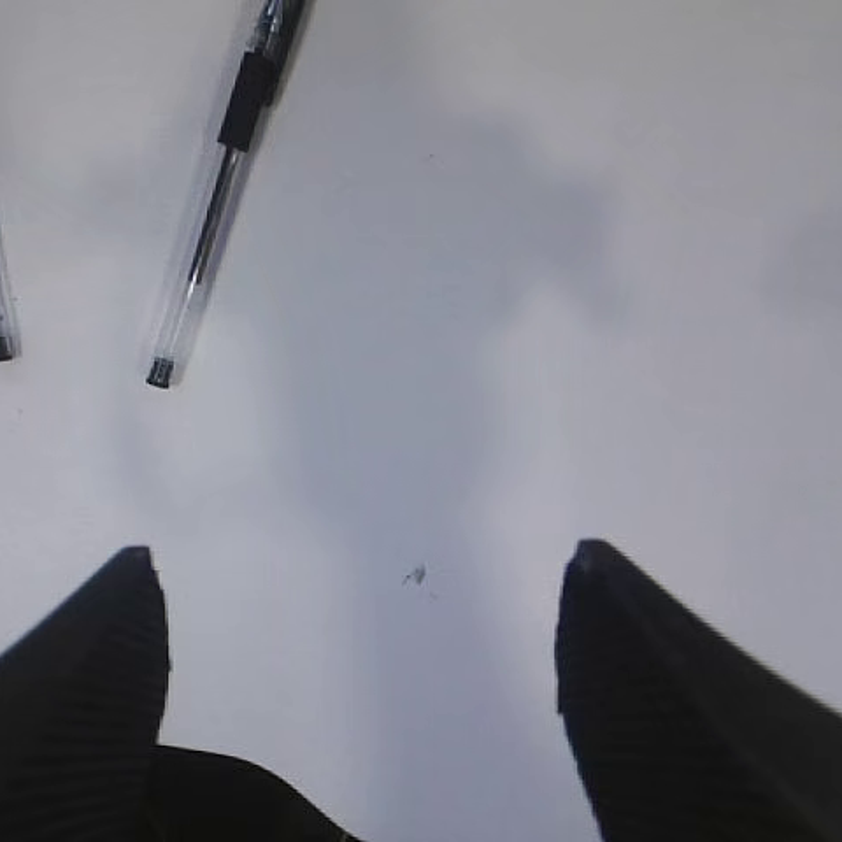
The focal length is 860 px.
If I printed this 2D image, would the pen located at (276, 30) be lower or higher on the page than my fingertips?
higher
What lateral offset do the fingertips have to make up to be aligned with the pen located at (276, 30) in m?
0.021 left
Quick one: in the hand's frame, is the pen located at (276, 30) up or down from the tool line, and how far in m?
0.063 up
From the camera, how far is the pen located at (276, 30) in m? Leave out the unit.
0.273
